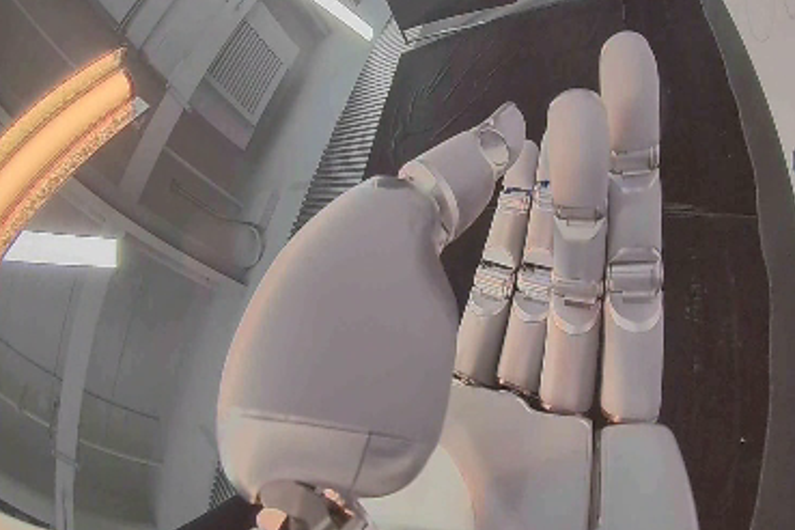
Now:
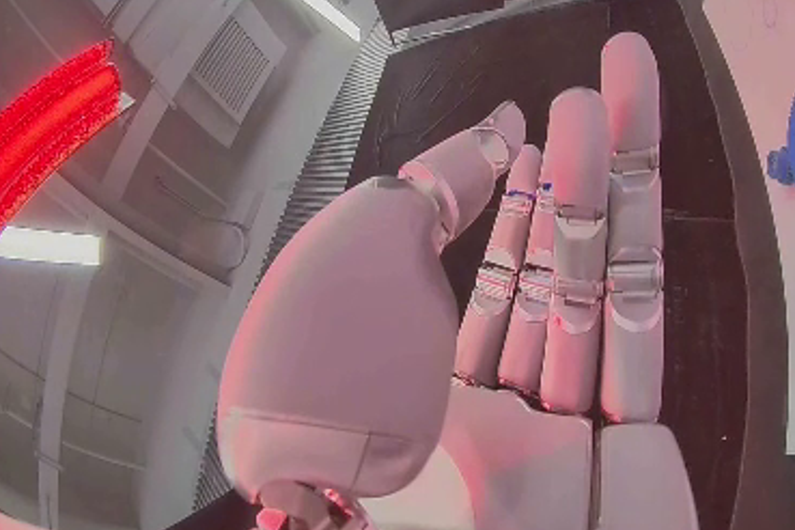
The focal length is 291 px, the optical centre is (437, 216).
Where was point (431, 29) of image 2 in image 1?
[443, 26]
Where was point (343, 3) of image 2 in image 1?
[355, 2]
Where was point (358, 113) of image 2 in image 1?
[371, 112]
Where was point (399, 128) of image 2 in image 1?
[414, 126]
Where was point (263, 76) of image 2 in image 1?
[277, 77]
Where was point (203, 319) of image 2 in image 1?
[220, 319]
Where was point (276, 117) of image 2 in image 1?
[291, 118]
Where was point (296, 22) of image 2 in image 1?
[308, 23]
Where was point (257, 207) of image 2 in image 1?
[273, 208]
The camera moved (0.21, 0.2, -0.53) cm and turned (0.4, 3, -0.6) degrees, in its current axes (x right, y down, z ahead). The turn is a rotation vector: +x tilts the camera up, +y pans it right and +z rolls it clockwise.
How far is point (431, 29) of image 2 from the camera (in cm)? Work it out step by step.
Match in image 1: (443, 26)
Lens distortion: too large to triangulate
Depth ≈ 137.4 cm
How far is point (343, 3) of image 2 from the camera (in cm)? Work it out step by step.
Match in image 1: (355, 2)
Lens distortion: too large to triangulate
Depth ≈ 223.5 cm
